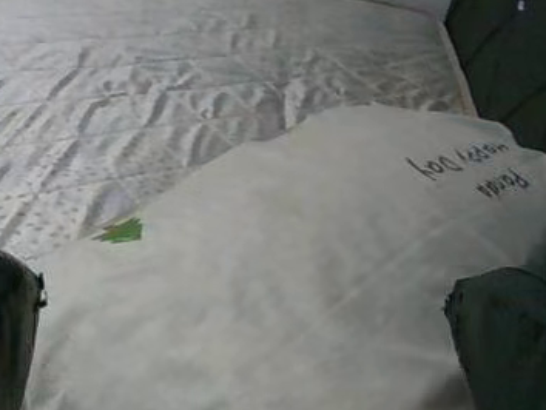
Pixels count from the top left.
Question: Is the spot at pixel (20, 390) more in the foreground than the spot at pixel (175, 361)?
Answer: yep

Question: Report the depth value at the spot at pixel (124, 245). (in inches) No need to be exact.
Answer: 17

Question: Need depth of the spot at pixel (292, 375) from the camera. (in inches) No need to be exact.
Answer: 14

